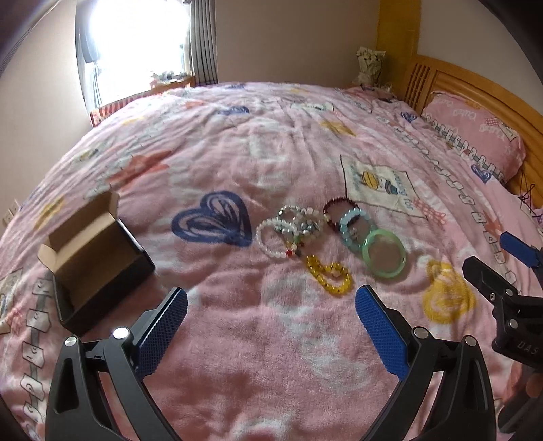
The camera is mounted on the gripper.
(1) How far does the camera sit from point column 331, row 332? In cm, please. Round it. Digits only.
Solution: 20
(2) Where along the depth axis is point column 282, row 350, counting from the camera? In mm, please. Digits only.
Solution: 190
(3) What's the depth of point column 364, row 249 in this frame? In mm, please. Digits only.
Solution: 281
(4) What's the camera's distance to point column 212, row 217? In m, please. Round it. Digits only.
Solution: 0.31
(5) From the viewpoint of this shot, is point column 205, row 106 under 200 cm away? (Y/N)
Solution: Y
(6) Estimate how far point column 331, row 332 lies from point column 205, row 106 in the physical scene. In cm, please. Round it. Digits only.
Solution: 91
